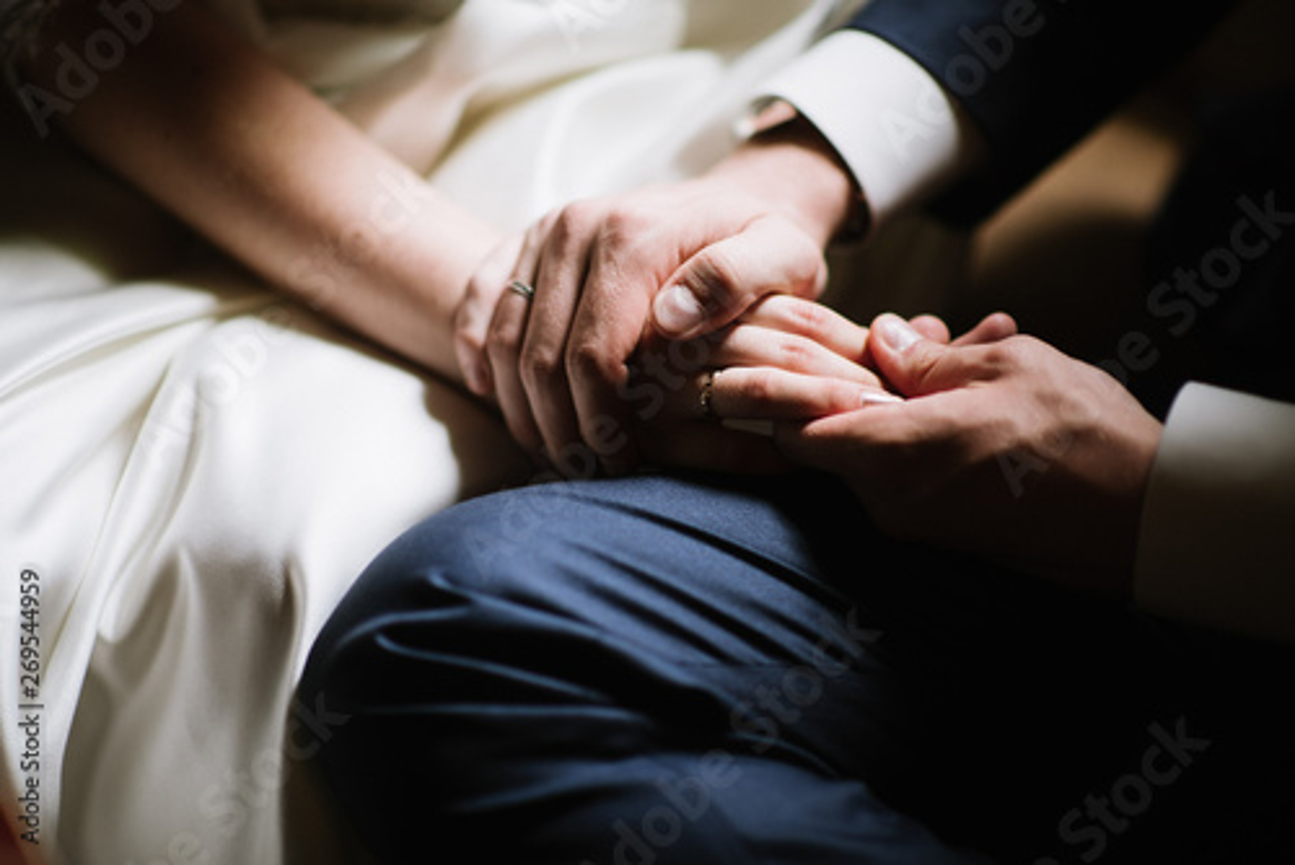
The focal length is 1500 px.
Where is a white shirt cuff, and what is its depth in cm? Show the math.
Pixel: (879, 117)
Endpoints: (806, 53), (949, 179)
Size in the image = √((949 − 806)² + (179 − 53)²) = 191 px
Actual size ≈ 7.5 cm
Distance = focal length × actual size / size in the image = 1500 × 7.5 / 191 = 58.9 cm
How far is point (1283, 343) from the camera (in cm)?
58.2
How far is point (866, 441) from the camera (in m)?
0.48
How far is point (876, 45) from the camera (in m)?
0.59
